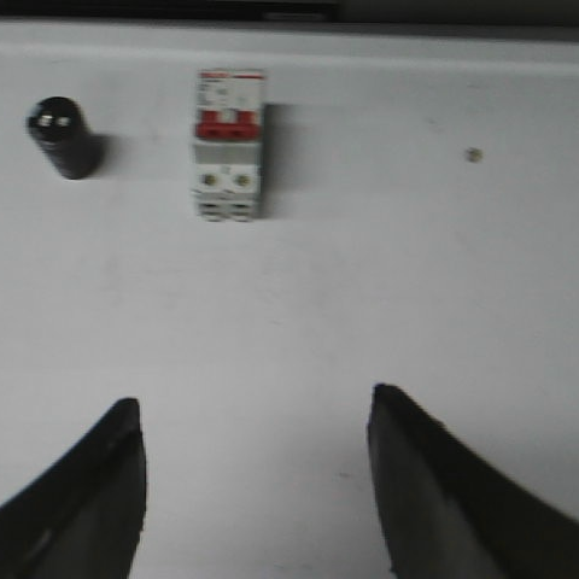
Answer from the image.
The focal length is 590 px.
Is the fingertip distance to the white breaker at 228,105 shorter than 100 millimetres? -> No
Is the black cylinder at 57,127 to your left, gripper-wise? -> Yes
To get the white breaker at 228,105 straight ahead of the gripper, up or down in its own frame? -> up
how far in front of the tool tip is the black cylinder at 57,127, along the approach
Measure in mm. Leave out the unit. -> 231
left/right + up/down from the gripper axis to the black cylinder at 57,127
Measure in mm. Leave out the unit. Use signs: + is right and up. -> (-109, 33)
